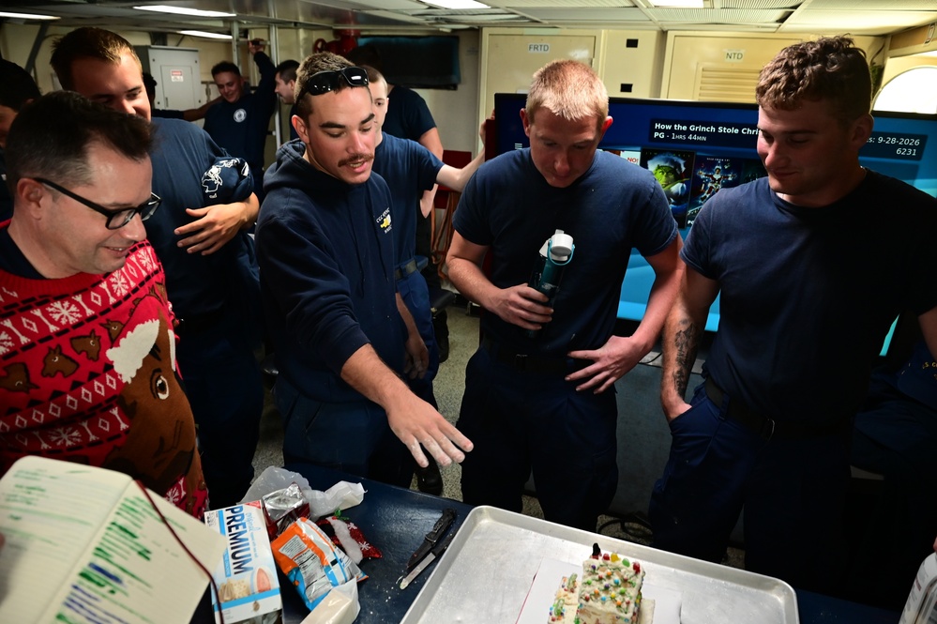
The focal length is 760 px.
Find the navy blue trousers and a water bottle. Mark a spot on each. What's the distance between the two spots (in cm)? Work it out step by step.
Navy blue trousers: pixel (760, 489), depth: about 144.7 cm
Water bottle: pixel (551, 267), depth: about 142.5 cm
Gap in the image plane: about 57.7 cm
Depth gap = 144.7 - 142.5 = 2.2 cm
Total distance = sqrt(gap in the image plane^2 + depth gap^2) = sqrt(57.7^2 + 2.2^2) = 57.7 cm
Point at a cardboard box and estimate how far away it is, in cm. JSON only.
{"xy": [246, 567], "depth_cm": 107.8}
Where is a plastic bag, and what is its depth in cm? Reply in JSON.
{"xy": [313, 496], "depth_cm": 129.2}
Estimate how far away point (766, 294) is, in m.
1.403
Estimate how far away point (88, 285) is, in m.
1.124
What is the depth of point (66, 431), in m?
1.097
